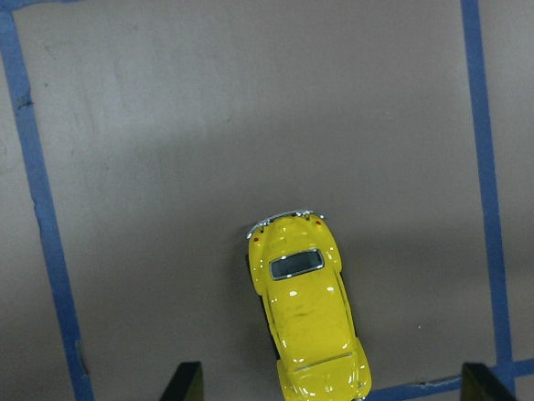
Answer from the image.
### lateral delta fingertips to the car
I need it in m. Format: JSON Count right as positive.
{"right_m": -0.007}

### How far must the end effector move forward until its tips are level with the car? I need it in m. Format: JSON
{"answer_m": 0.042}

